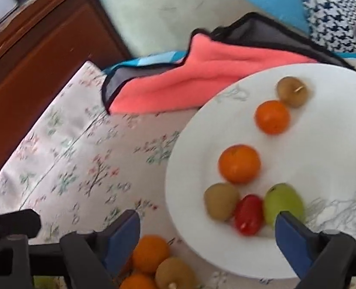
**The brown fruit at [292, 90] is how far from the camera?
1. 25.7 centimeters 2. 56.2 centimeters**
1. 25.7 centimeters

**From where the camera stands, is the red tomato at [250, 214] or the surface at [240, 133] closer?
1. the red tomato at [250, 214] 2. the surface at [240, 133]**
1. the red tomato at [250, 214]

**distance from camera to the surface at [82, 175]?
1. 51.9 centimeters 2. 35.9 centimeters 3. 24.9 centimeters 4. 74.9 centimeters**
2. 35.9 centimeters

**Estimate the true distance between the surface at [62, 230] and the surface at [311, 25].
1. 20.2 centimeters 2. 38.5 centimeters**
2. 38.5 centimeters

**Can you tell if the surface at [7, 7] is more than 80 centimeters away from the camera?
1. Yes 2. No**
2. No

